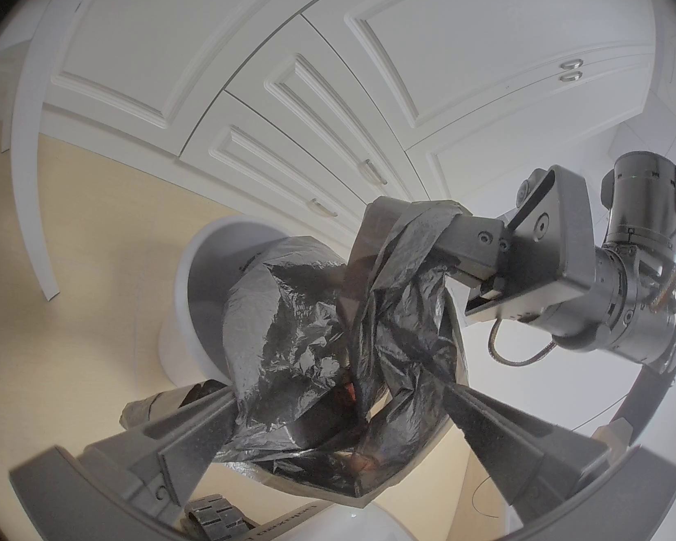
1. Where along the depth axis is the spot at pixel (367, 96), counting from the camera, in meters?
0.362 meters
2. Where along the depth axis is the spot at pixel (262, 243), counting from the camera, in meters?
0.287 meters
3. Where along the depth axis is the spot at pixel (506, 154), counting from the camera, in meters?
0.549 meters
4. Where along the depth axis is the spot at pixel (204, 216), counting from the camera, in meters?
0.468 meters
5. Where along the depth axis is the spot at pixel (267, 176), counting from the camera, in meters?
0.490 meters
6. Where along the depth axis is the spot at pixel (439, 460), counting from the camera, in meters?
0.830 meters
